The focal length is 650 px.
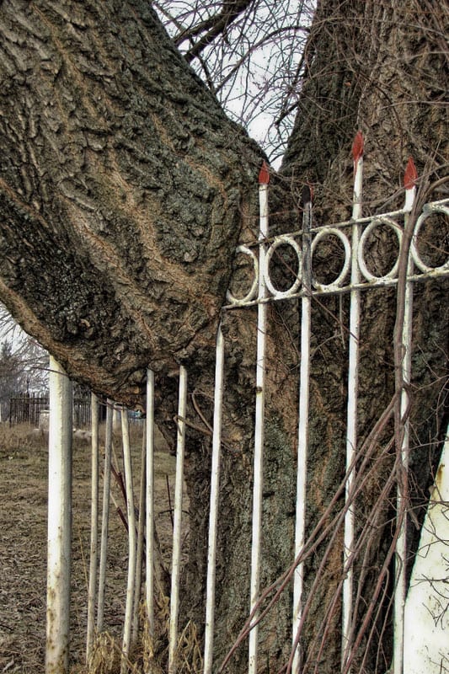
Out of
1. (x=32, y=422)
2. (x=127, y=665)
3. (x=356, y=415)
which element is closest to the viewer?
(x=356, y=415)

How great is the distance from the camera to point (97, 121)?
7.27 feet

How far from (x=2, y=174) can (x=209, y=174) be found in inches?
28.3

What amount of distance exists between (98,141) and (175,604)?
5.59 ft

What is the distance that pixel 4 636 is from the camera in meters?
3.47

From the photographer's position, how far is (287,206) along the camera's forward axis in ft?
8.32

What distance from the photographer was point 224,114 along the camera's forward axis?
2.58m

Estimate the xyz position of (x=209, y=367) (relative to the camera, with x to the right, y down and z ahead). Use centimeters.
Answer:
(-6, 12, 249)

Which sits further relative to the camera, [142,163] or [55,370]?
[55,370]

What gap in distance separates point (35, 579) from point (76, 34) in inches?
148

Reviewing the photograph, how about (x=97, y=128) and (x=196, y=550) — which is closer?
(x=97, y=128)

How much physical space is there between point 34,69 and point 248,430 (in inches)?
57.6

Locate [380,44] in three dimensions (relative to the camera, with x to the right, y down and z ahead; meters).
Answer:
(0.58, -1.10, 2.45)

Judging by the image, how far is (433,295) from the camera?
2.33 m

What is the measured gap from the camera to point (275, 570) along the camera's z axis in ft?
7.84

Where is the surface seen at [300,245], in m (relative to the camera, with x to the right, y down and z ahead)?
(0.27, -0.33, 2.37)

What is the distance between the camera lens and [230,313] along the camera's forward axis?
7.93ft

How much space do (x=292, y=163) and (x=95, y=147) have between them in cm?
93

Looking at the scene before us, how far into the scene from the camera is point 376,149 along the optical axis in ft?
7.79

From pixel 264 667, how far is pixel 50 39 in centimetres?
230

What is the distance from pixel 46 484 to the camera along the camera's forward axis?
9.59 meters

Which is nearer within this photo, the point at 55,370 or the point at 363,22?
the point at 363,22

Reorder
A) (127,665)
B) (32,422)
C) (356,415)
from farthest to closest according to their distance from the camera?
(32,422), (127,665), (356,415)
